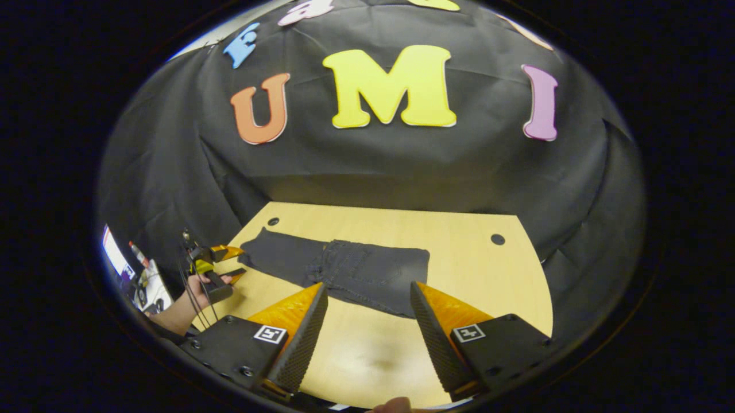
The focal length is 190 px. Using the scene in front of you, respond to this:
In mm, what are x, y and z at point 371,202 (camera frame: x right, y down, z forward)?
(9, -41, 725)

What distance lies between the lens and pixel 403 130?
19.25 inches

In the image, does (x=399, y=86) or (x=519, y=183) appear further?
(x=519, y=183)

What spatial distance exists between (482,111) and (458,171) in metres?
0.236

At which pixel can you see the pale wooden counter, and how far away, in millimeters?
[459, 258], 493 millimeters

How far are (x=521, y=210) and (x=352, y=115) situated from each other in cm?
75.4

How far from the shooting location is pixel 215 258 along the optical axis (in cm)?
35.3

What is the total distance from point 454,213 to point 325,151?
1.780 feet

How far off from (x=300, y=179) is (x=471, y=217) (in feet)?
2.250

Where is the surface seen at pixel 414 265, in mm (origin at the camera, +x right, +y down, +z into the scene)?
(120, 164, 471)

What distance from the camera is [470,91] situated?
14.22 inches

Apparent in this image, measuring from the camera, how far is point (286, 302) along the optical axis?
11.0cm

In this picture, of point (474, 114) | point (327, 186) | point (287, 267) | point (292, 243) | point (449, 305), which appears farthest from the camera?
point (327, 186)

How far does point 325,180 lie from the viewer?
67.1 centimetres

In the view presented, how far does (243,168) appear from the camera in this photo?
70.2cm

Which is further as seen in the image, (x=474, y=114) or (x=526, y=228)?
(x=526, y=228)

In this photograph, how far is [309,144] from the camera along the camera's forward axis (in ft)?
1.928

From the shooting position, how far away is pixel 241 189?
797mm
